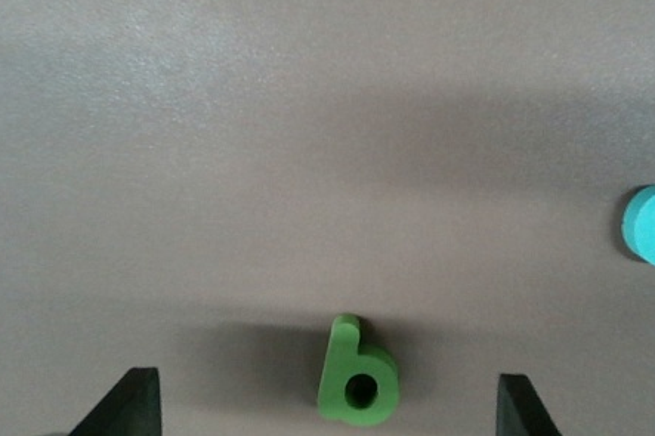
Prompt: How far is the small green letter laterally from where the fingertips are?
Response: Right 0.8 centimeters.

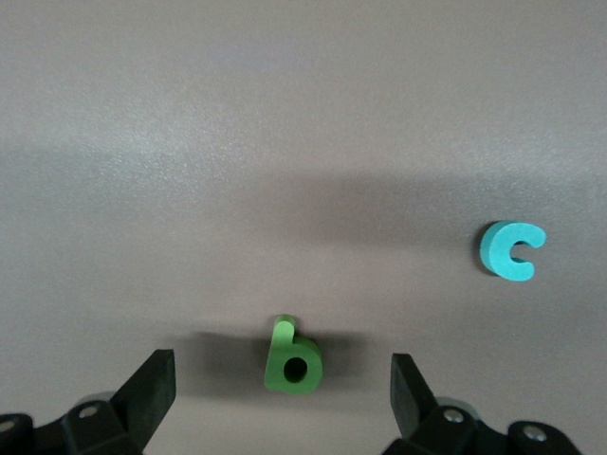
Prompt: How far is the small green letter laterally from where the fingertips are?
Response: Right 0.5 centimeters.

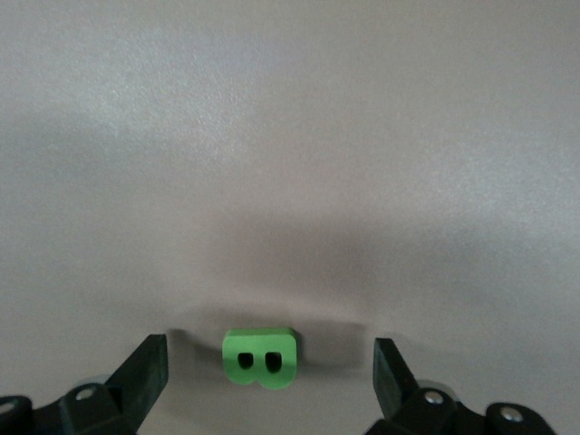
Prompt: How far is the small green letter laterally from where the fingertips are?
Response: Left 0.2 centimeters.

